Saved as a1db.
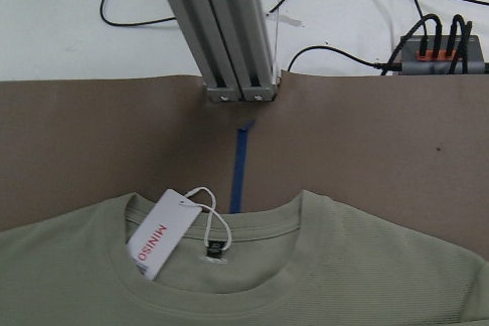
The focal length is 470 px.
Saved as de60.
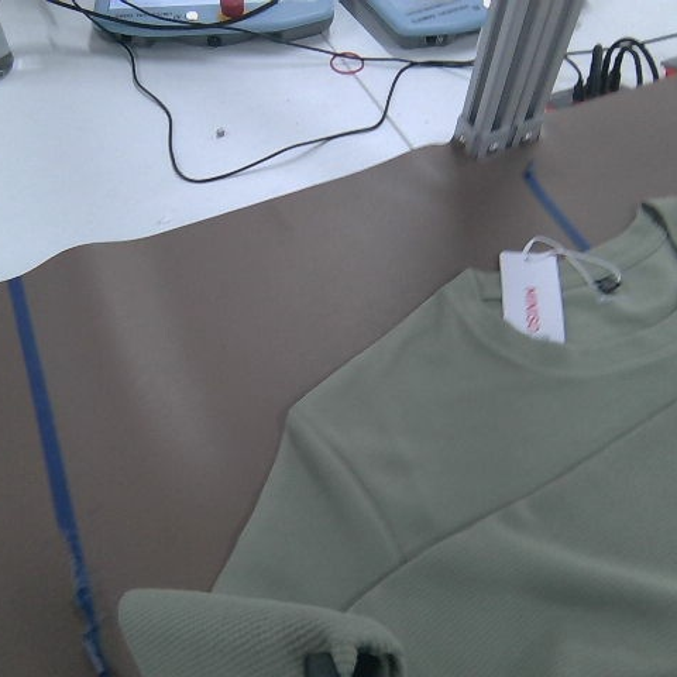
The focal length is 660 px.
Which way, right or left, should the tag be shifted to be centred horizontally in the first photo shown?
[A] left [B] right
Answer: B
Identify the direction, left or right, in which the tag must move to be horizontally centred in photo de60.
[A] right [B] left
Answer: B
